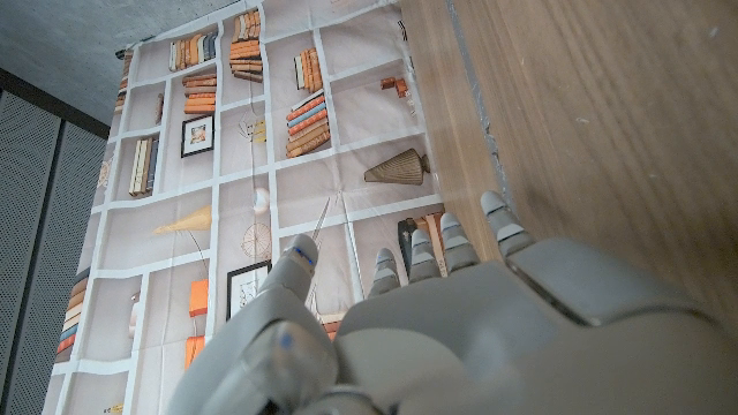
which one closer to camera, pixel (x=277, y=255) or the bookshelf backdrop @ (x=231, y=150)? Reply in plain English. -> Pixel (x=277, y=255) is closer.
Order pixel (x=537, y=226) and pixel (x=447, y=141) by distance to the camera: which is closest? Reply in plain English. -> Pixel (x=537, y=226) is nearer.
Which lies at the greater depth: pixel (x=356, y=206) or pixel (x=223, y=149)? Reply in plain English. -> Pixel (x=223, y=149) is the farther one.
